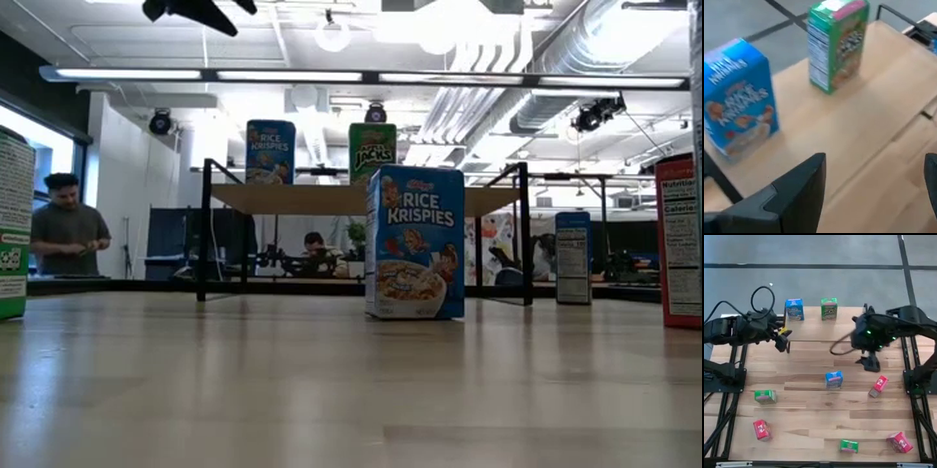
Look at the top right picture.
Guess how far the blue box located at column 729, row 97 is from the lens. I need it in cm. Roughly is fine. 24cm.
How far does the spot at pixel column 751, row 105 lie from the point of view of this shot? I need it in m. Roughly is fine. 0.27m.
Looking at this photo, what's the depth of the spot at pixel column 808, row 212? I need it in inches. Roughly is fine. 3in.
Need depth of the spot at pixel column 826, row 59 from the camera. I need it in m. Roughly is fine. 0.32m.
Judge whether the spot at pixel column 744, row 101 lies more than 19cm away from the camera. Yep.
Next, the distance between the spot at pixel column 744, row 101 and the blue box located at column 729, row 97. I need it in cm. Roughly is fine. 2cm.
